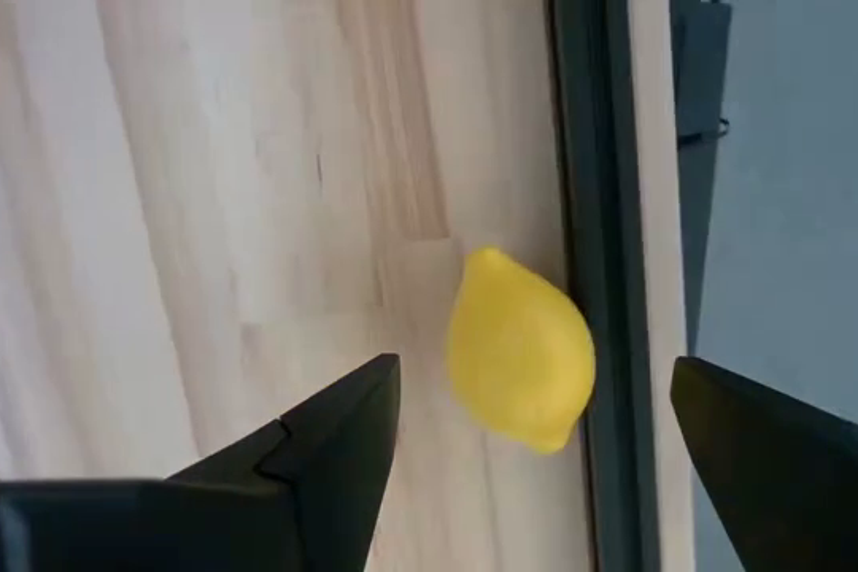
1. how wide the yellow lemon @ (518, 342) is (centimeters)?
4.6 centimeters
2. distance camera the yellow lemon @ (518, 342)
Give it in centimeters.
14.9 centimeters
